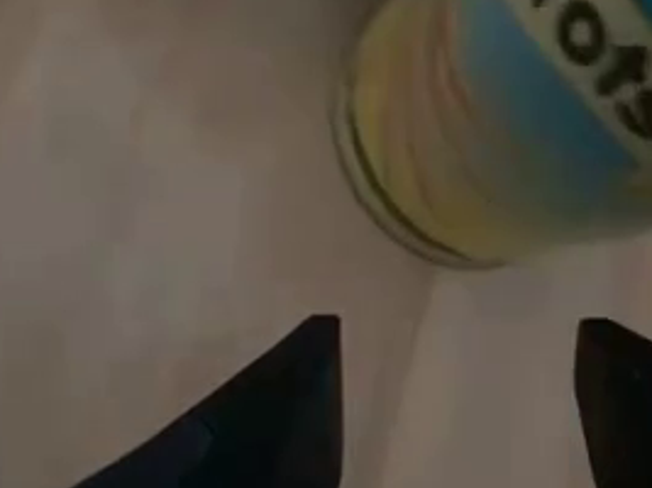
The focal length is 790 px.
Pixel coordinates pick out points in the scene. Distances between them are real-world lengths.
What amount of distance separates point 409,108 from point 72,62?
66 mm

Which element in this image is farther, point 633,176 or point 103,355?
point 103,355

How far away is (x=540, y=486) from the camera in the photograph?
0.18 m

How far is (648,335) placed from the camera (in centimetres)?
19.5

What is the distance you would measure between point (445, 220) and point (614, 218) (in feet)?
0.13

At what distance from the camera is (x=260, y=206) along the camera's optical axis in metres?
0.17

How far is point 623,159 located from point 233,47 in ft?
0.30

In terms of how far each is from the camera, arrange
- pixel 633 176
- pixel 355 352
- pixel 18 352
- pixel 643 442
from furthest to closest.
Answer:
pixel 355 352 → pixel 18 352 → pixel 633 176 → pixel 643 442

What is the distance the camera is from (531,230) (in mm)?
139

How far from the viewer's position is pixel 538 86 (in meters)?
0.11

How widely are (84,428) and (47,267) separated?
30 mm

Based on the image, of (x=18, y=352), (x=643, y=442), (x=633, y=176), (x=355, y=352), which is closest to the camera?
(x=643, y=442)

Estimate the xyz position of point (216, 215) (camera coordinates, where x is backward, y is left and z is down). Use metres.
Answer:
(-0.162, 0.022, -0.006)

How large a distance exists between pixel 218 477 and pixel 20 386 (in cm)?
9.5

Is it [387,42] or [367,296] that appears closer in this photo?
[387,42]

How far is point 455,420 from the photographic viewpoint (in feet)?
0.57

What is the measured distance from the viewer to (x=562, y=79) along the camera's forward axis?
10.2 centimetres

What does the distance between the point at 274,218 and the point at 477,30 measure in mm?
65

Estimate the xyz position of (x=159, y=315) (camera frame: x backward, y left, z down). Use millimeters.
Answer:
(-156, 32, 14)

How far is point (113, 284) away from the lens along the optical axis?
0.505ft

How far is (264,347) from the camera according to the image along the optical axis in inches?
6.40

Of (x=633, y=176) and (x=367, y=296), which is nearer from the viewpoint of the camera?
(x=633, y=176)

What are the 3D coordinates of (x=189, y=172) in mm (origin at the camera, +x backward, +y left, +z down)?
(-161, 27, -15)
